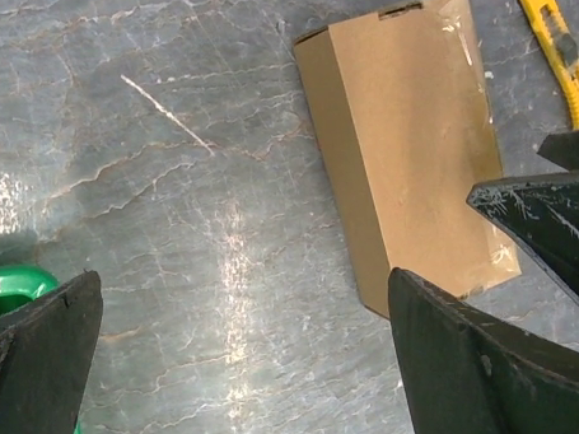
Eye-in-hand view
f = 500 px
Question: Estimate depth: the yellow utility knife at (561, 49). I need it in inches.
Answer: Estimated at 14.8 in.

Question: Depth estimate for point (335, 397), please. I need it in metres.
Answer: Close to 0.354 m.

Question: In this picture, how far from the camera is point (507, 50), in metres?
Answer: The camera is 0.372 m from point (507, 50).

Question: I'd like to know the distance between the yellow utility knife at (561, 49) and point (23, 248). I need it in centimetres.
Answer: Best guess: 38.8 cm.

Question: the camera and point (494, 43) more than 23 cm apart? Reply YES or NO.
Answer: YES

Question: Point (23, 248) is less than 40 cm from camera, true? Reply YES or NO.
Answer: YES

